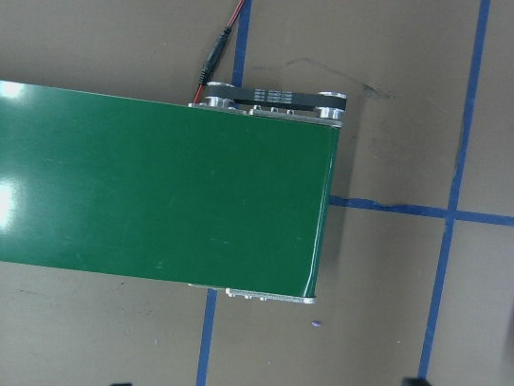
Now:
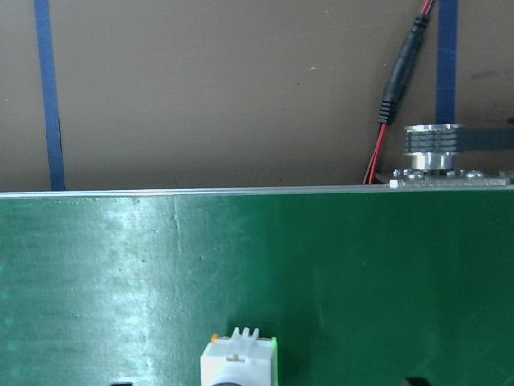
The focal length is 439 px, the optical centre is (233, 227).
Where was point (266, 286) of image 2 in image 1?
[113, 154]
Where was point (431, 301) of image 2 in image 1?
[201, 172]
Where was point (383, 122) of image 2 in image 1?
[201, 83]
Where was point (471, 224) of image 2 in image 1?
[225, 132]
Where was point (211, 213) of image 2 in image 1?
[86, 106]
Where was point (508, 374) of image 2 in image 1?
[237, 216]
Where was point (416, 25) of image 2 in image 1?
[224, 31]
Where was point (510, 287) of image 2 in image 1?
[241, 169]
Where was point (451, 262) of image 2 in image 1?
[214, 151]
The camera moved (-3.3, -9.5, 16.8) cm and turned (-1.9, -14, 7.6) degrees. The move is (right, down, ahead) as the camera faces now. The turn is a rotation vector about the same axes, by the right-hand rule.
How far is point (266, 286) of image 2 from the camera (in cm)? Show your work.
Match in image 1: (113, 154)
Lens distortion: small
With the camera's turn undone = (113, 154) rotated by (1.9, 14, -7.6) degrees = (213, 151)
Disparity in y = 151 - 286 = -135 px
Pixels from centre = 151 - 227 = -76 px
Depth = (focal length * move down - pixels from centre * move ahead) / disparity = (439 * (-9.5) - (-76) * 16.8) / (-135) = (-4170.5 - (-1276.8)) / (-135) = -2893.7 / (-135) = 21.4 cm
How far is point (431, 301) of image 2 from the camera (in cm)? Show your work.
Match in image 1: (201, 172)
Lens distortion: small
With the camera's turn undone = (201, 172) rotated by (1.9, 14, -7.6) degrees = (301, 154)
Disparity in y = 154 - 301 = -147 px
Pixels from centre = 154 - 227 = -73 px
Depth = (focal length * move down - pixels from centre * move ahead) / disparity = (439 * (-9.5) - (-73) * 16.8) / (-147) = (-4170.5 - (-1226.4)) / (-147) = -2944.1 / (-147) = 20.0 cm
